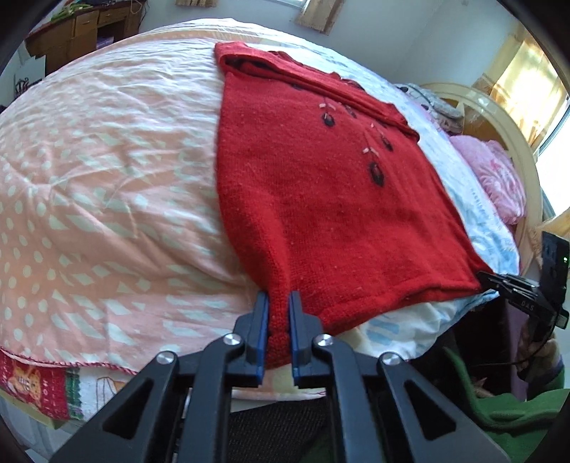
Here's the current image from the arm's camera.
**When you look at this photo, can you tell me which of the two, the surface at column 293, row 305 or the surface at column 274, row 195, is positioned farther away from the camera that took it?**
the surface at column 274, row 195

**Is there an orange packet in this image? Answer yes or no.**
no

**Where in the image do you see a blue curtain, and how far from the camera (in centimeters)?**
There isn't a blue curtain in this view.

